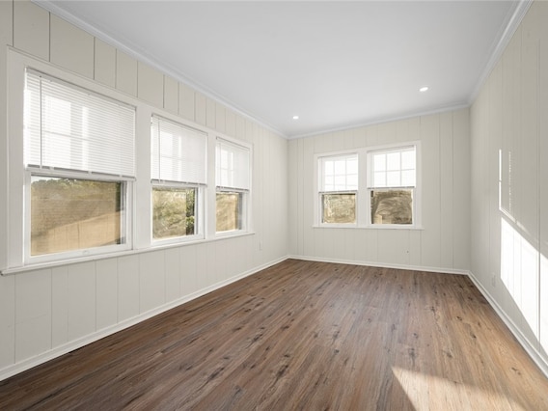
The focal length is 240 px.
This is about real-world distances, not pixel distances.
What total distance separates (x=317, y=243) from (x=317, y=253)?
0.21m

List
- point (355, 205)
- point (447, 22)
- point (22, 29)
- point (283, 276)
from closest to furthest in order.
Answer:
1. point (22, 29)
2. point (447, 22)
3. point (283, 276)
4. point (355, 205)

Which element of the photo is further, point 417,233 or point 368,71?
point 417,233

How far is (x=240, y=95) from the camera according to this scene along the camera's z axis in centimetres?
360

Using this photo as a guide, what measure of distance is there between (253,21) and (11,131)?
6.84ft

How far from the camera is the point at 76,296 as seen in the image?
2.08 meters

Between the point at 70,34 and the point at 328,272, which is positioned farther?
the point at 328,272

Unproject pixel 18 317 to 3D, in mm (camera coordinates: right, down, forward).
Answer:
(-1844, 815, 1778)

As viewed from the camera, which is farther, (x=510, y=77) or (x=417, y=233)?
(x=417, y=233)

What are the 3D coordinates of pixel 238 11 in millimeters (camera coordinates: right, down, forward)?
(-295, -1655, 2058)

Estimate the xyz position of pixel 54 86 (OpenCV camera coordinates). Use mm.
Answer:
(-1816, -988, 2033)

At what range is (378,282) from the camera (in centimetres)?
371

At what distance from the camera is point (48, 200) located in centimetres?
204

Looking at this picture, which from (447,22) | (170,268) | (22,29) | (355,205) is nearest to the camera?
(22,29)

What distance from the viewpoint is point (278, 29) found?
7.42 feet

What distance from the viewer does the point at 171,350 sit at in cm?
203

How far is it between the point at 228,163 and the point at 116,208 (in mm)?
1818

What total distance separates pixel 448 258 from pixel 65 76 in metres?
5.55

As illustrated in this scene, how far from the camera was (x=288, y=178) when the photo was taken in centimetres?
565

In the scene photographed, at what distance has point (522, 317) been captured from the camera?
6.69ft

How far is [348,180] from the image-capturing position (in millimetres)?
5019

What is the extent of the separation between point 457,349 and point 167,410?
86.9 inches

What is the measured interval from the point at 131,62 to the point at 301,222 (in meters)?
4.08
